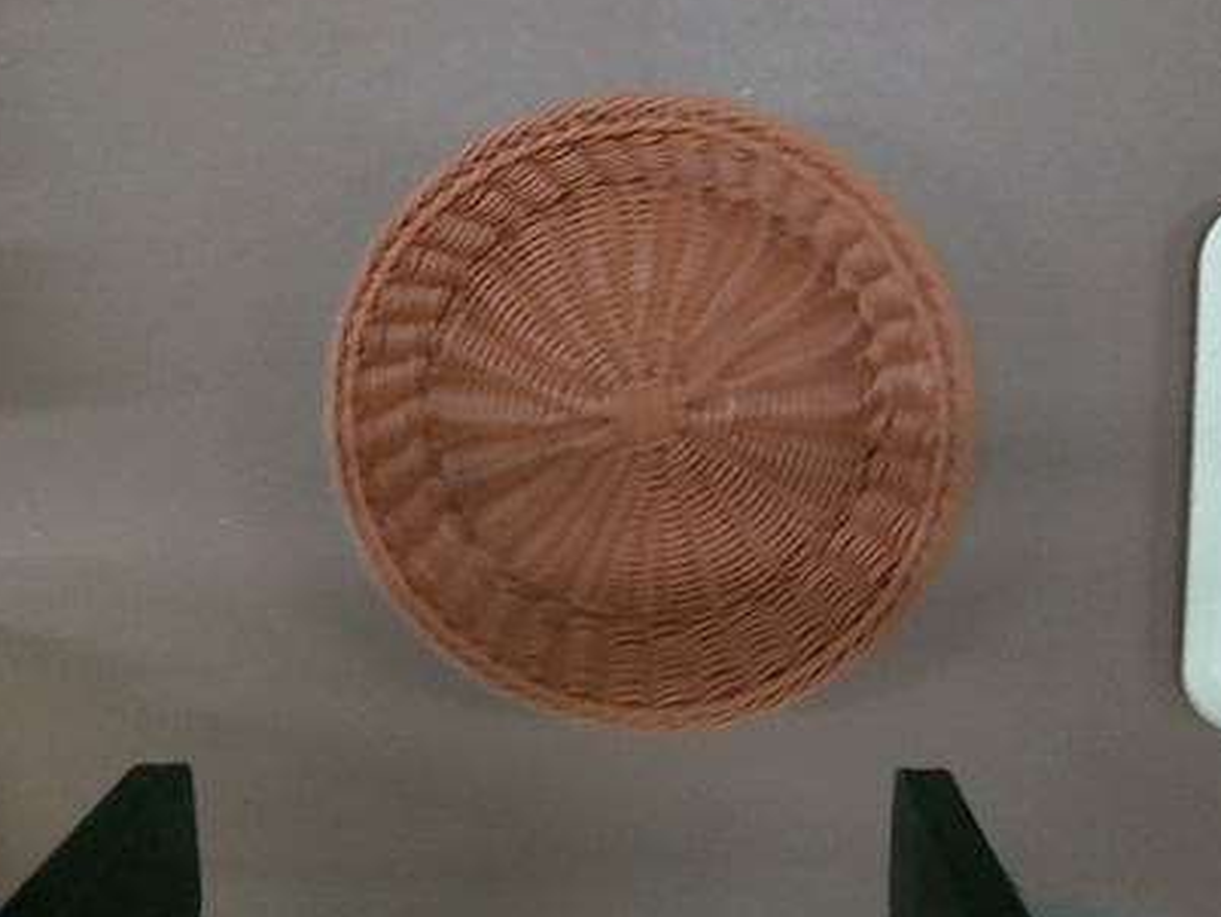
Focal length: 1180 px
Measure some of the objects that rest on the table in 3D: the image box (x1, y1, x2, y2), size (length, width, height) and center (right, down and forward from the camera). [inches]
1. brown wicker basket: [329, 94, 974, 731], [11.2, 11.1, 2.4], [0.7, -0.8, 22.0] in

